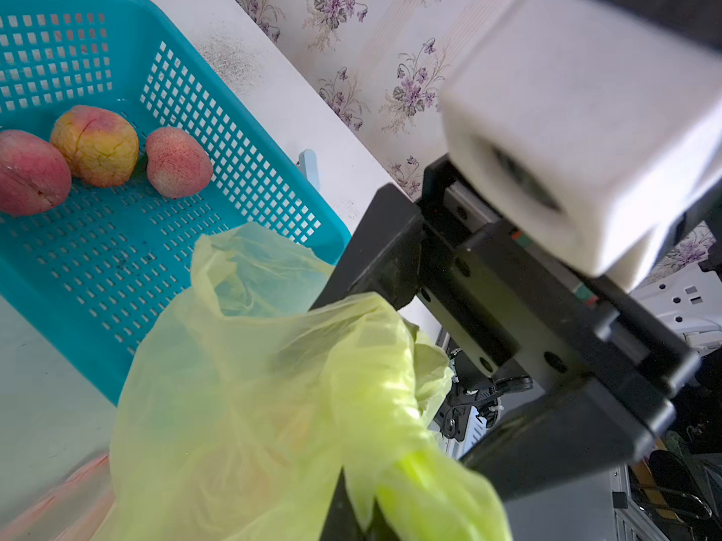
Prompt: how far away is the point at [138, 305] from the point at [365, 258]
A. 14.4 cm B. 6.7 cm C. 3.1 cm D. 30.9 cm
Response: D

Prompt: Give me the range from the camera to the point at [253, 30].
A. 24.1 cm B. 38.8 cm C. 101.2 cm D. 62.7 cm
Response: D

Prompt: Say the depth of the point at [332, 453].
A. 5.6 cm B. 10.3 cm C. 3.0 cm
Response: B

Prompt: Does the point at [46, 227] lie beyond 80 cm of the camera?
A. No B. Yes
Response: A

